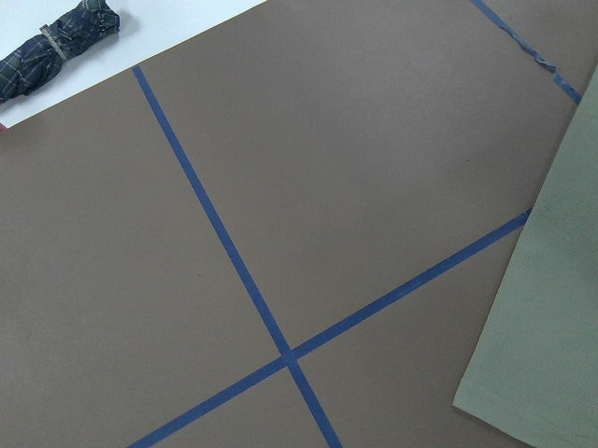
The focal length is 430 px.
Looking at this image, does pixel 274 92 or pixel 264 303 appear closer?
pixel 264 303

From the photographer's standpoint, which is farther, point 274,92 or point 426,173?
point 274,92

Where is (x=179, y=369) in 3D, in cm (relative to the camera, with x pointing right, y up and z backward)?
(-11.0, -13.2, -40.1)

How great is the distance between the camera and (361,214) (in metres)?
0.442

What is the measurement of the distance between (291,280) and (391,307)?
98mm

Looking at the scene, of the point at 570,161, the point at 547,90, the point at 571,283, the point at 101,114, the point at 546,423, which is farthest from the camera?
the point at 101,114

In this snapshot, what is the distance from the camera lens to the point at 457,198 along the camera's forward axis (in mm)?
440

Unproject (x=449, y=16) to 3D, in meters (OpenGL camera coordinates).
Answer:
(0.182, 0.254, -0.524)

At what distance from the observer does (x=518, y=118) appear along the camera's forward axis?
0.466 metres

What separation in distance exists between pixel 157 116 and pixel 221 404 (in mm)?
327

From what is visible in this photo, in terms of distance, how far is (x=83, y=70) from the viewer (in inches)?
26.30

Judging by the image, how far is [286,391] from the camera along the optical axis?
0.387 meters

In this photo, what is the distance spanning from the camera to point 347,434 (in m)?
0.370

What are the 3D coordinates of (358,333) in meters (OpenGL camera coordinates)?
(0.054, -0.099, -0.400)

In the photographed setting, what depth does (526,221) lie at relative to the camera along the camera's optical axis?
0.425 metres

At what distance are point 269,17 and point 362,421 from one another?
475 millimetres

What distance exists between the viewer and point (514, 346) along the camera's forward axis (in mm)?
384

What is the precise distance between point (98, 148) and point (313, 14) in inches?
12.13

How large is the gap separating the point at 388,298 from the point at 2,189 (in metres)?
0.441

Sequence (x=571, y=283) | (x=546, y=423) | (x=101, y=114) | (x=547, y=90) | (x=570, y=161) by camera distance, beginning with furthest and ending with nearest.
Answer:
(x=101, y=114) > (x=547, y=90) > (x=570, y=161) > (x=571, y=283) > (x=546, y=423)

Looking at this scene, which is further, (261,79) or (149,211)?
(261,79)

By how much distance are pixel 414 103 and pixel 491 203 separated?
140mm

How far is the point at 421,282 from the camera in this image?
1.352 ft
